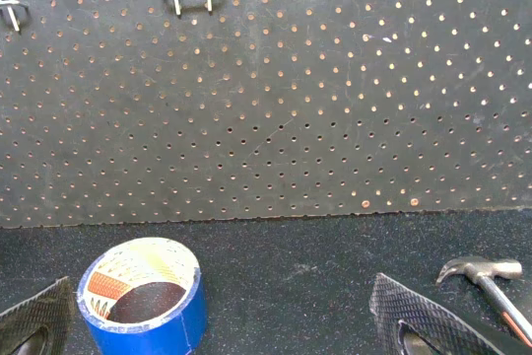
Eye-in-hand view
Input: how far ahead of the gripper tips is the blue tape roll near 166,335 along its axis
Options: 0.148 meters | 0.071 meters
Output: 0.071 meters
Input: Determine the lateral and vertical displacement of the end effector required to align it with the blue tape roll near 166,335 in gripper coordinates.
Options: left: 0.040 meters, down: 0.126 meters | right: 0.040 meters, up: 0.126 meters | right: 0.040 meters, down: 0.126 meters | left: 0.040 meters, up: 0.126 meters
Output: left: 0.040 meters, down: 0.126 meters
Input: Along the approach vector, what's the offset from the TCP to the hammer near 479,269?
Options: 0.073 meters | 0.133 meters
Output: 0.133 meters
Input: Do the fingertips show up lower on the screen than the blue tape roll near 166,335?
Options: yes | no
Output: no
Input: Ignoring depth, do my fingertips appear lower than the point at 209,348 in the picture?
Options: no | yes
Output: no
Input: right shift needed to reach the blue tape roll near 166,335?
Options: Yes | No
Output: No
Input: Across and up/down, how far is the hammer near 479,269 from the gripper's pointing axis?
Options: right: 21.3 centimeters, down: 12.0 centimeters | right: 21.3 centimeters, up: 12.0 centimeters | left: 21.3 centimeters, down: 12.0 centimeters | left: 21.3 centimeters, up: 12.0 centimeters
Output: right: 21.3 centimeters, down: 12.0 centimeters
